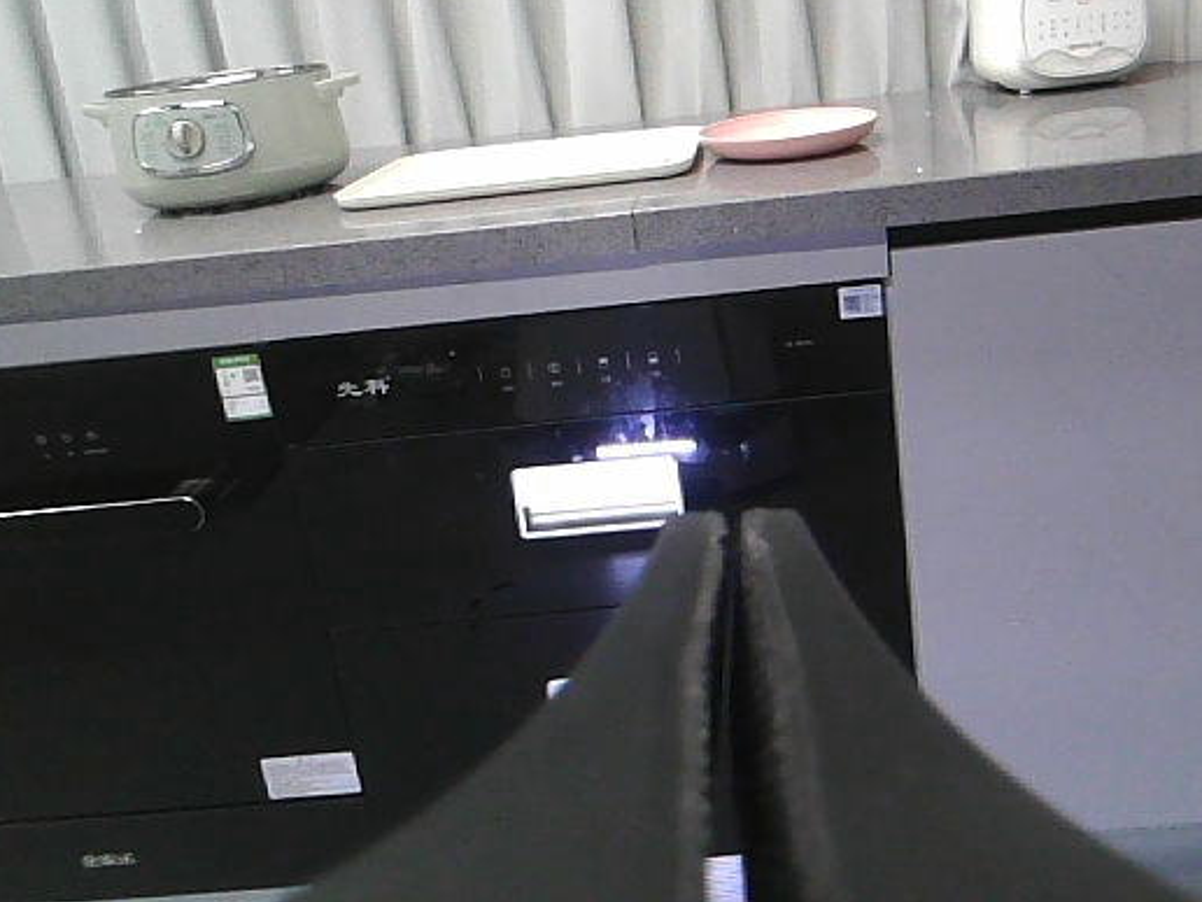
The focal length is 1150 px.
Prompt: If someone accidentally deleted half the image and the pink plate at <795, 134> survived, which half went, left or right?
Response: left

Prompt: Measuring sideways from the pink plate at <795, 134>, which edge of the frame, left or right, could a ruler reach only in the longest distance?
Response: left

